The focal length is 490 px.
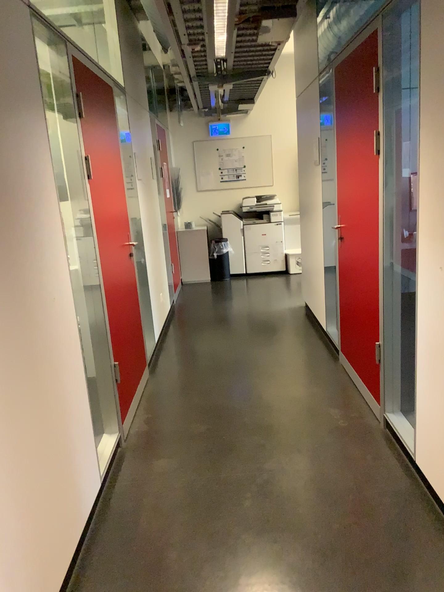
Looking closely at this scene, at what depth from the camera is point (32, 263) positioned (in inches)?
66.9

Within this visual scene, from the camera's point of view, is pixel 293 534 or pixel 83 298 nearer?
pixel 293 534

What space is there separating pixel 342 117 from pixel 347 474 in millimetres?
2133

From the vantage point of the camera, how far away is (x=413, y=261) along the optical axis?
2.45 m

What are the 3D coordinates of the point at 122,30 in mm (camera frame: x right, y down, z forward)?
(-790, -2083, 3951)

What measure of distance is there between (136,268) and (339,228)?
1490 mm

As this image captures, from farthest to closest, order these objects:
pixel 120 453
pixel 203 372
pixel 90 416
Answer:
pixel 203 372
pixel 120 453
pixel 90 416

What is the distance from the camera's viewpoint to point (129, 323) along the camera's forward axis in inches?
130

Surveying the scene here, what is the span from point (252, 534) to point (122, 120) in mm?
2958

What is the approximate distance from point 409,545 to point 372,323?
1.23 m

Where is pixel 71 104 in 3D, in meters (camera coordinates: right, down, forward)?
(-0.70, -0.87, 2.31)

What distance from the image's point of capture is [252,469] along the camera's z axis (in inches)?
97.6

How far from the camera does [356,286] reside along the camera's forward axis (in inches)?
118

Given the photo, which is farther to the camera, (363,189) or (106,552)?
(363,189)

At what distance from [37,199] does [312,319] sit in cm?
348

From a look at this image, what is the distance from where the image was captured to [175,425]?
9.84ft

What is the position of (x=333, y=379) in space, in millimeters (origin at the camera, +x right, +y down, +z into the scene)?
(792, 635, 3479)

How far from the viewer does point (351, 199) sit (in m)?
2.99

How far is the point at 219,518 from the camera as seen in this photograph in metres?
2.15

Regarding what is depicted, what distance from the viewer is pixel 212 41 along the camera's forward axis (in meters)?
3.04

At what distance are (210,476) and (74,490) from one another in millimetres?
724

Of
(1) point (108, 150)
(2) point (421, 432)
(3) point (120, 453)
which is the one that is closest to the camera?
(2) point (421, 432)

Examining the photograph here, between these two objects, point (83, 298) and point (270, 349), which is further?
point (270, 349)
